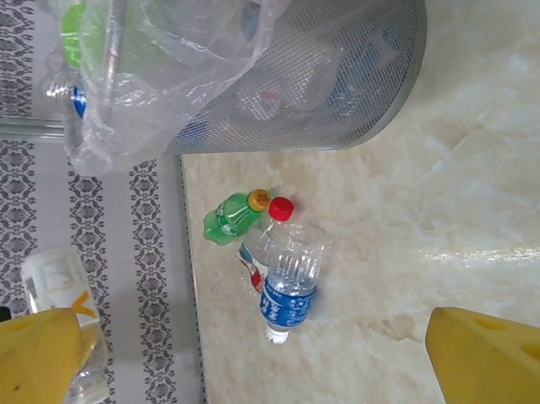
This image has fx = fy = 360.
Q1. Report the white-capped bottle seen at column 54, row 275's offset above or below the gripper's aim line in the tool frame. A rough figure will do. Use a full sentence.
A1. For the arm to point straight at the white-capped bottle seen at column 54, row 275, its up/down shift in the gripper frame is 0.19 meters down.

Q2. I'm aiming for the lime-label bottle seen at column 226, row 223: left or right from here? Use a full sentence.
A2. From the hand's current position, the lime-label bottle seen at column 226, row 223 is to the left.

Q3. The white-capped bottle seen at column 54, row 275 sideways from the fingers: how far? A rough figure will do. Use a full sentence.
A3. Compared with the fingertips, the white-capped bottle seen at column 54, row 275 sits off to the side by 0.23 meters to the left.

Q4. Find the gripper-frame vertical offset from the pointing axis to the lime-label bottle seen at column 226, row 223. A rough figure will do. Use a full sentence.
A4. The up/down offset of the lime-label bottle seen at column 226, row 223 from the tool axis, in the tool frame, is 0.20 meters down.

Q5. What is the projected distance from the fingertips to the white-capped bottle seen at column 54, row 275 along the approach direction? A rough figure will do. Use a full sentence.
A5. Moving straight along its axis, the tool tip reaches the level of the white-capped bottle seen at column 54, row 275 after 0.26 meters.

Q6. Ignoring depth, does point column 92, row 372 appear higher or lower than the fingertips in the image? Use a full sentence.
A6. In the image, point column 92, row 372 appears lower than the fingertips.

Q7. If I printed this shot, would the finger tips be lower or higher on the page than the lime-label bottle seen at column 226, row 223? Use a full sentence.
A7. In the shot, the finger tips appear lower than the lime-label bottle seen at column 226, row 223.

